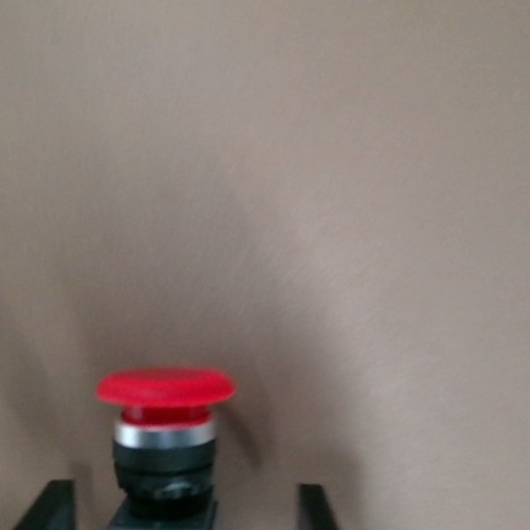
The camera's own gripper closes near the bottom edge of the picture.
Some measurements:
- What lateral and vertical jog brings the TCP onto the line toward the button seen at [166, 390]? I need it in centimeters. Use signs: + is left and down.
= (0.4, -4.3)
